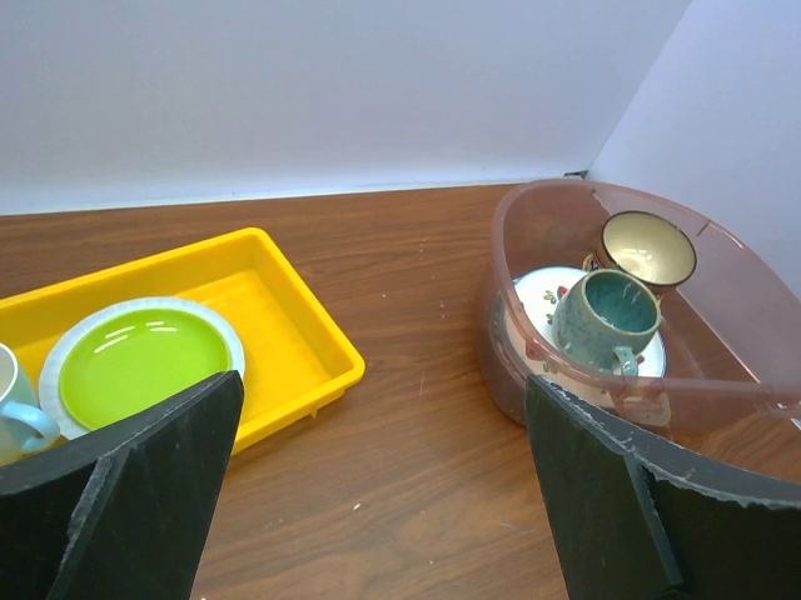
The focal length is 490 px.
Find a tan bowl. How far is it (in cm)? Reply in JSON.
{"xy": [641, 244], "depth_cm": 69.6}
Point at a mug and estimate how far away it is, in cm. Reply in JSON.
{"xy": [596, 325], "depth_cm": 51.3}
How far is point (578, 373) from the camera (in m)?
0.447
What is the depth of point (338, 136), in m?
0.739
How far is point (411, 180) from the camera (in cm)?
86.4
